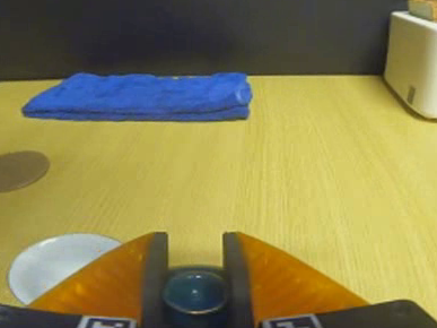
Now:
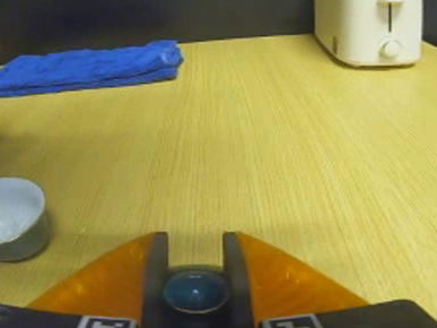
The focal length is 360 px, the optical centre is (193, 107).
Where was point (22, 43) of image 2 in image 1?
[85, 62]
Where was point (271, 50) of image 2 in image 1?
[343, 93]
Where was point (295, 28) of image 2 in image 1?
[365, 69]
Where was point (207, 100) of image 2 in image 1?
[279, 143]
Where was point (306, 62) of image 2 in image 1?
[379, 110]
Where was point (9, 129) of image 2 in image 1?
[70, 158]
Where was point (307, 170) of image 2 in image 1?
[393, 241]
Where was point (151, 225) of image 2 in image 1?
hidden
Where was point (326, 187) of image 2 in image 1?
[412, 262]
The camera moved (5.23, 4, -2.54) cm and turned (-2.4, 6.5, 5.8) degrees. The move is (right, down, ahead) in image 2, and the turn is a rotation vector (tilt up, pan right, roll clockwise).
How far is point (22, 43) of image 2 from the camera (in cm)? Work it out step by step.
Same point in image 1: (85, 62)
Lens distortion: too large to triangulate
Estimated depth ≈ 67.1 cm
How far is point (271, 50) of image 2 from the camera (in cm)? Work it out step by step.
Same point in image 1: (343, 93)
Lens distortion: too large to triangulate
Estimated depth ≈ 65.2 cm
